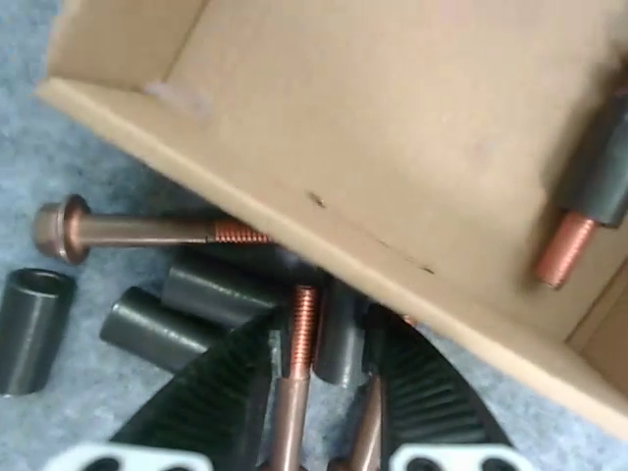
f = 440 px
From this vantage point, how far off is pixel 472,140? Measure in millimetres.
132 millimetres

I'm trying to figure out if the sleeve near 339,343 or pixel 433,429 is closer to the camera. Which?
pixel 433,429

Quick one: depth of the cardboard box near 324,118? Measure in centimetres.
12.9 centimetres

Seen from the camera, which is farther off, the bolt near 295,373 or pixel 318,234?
the bolt near 295,373

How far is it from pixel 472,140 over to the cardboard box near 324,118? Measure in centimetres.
4.5 centimetres

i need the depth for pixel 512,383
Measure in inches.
5.8 inches

